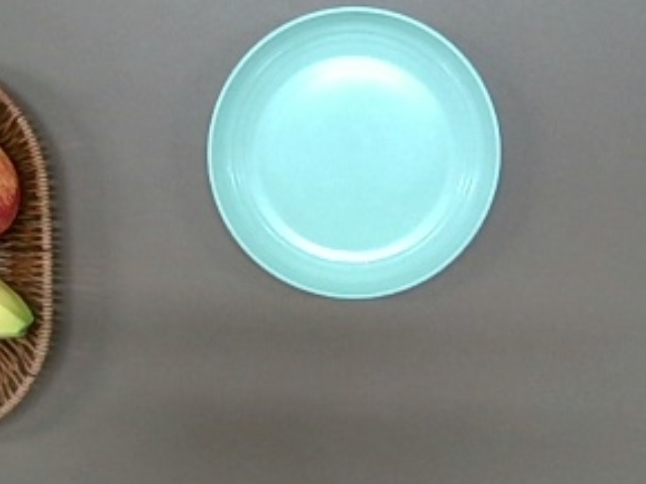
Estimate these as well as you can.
Operator: I want to know how far the mint-green plate is from the camera.
Robot: 60.4 cm.
Operator: Does the mint-green plate have a width larger than 10 cm? (Y/N)
Robot: Y.
